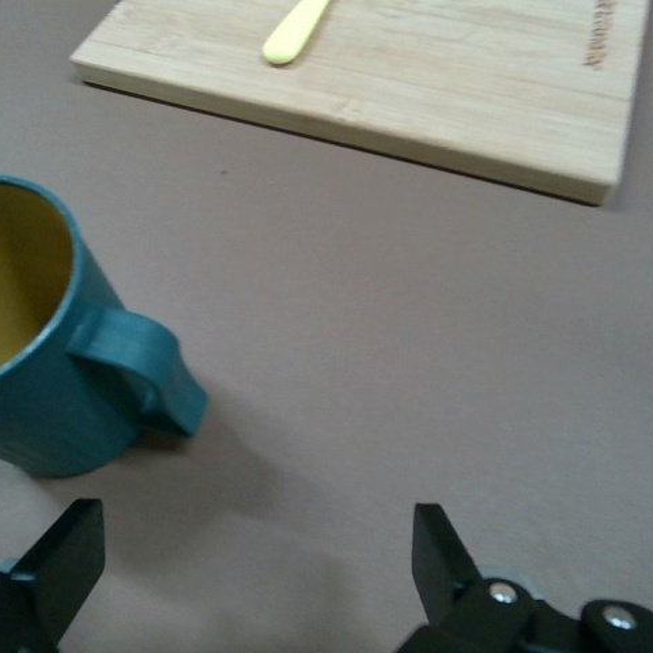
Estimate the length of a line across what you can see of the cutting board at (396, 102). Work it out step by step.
True size ~ 26.8 cm
Edges: (166, 102), (631, 102)
Size in pixels = 631 - 166 = 465 px
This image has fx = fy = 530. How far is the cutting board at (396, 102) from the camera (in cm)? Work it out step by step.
Distance = focal length * true size / size in pixels = 530 * 26.8 / 465 = 30.5 cm
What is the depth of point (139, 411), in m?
0.212
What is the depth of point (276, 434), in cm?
22.7
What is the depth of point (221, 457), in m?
0.223
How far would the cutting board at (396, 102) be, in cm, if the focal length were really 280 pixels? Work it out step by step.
Distance = focal length * true size / size in pixels = 280 * 26.8 / 465 = 16.1 cm
